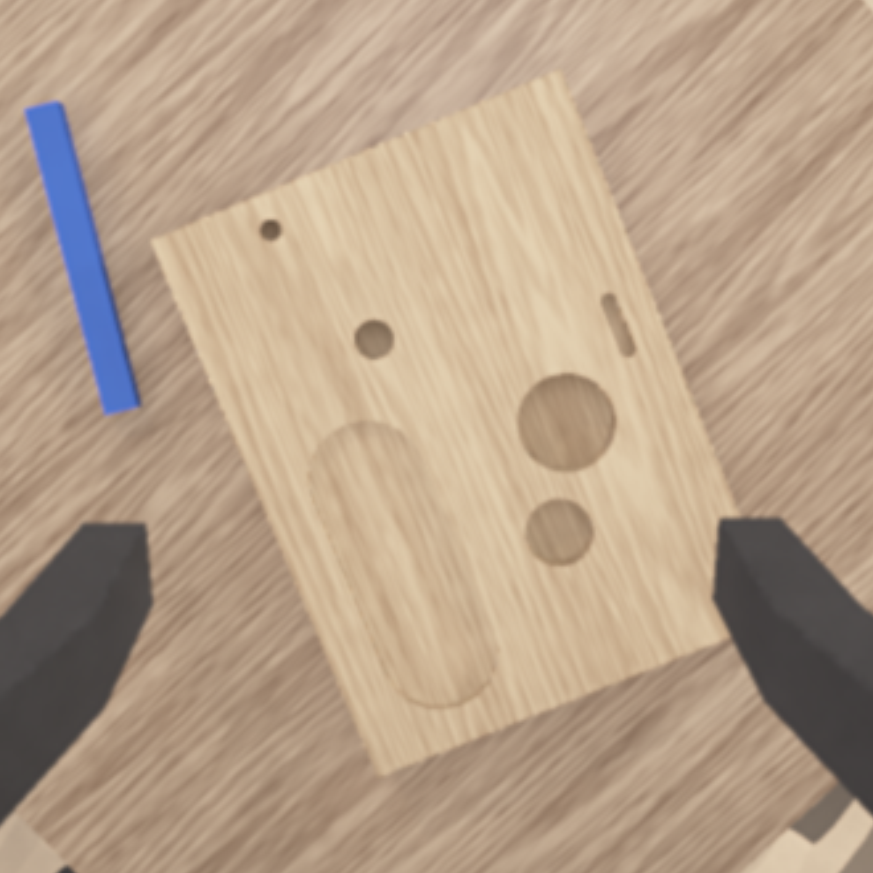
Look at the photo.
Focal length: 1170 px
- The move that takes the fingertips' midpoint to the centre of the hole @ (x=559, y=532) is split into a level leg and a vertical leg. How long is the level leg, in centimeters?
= 4.9
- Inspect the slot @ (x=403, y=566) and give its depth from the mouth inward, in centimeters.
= 0.4
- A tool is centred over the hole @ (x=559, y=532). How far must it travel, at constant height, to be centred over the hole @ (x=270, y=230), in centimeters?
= 12.9
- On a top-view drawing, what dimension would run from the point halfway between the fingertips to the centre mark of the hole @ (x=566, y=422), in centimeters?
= 3.7
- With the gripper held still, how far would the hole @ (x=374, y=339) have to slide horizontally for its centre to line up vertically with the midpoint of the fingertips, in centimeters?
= 3.3
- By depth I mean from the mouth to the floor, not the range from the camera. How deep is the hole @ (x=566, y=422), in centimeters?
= 1.3
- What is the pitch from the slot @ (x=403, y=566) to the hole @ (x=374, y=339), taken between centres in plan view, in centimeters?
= 7.1
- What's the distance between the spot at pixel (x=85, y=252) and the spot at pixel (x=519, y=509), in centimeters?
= 16.0
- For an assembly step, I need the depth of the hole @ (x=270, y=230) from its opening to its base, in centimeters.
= 0.8
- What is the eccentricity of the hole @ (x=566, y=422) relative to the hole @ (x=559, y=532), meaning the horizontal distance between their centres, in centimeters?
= 3.4
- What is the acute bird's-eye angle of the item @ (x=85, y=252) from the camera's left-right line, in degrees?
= 76
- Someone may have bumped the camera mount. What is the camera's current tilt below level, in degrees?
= 84
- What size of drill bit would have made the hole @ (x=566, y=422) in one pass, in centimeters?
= 3.1
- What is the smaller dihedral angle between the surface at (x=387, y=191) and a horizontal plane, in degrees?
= 0
